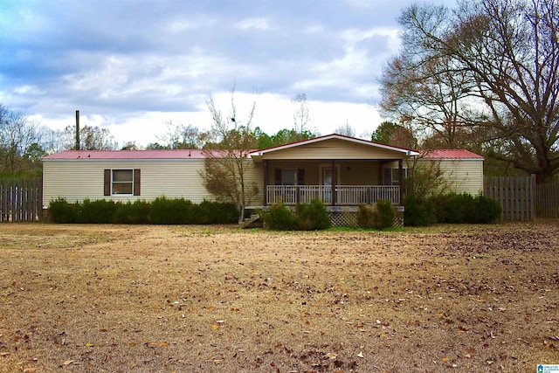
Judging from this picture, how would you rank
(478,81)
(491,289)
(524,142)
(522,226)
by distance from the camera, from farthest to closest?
(524,142) > (478,81) > (522,226) > (491,289)

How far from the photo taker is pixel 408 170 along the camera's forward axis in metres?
23.7

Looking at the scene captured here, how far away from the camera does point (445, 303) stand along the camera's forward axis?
7.22m

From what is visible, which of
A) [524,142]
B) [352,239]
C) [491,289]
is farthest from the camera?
[524,142]

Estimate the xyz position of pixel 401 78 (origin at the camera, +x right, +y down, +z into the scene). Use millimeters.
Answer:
(6578, -5847, 27938)

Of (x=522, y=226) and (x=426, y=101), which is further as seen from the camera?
(x=426, y=101)

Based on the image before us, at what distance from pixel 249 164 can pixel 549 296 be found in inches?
681

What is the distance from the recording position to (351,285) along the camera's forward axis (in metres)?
8.37

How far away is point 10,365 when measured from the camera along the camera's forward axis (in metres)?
4.93

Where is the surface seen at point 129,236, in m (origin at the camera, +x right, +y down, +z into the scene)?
(-4.75, 1.58, 16.42)

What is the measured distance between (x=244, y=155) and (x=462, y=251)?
41.0 ft

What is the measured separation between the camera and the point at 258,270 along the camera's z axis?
9570mm

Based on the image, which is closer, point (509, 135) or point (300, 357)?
point (300, 357)

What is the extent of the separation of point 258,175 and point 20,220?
36.3ft

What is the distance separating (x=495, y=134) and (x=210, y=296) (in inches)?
859

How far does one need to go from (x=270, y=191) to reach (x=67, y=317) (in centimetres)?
1534

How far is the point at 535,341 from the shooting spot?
18.6 ft

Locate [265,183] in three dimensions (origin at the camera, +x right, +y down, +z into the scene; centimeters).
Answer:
(-58, -14, 2100)

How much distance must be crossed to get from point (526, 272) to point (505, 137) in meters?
17.6

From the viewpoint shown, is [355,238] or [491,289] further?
[355,238]

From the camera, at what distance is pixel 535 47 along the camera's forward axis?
23344 mm

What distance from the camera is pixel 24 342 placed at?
5.56 meters

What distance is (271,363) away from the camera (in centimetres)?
504
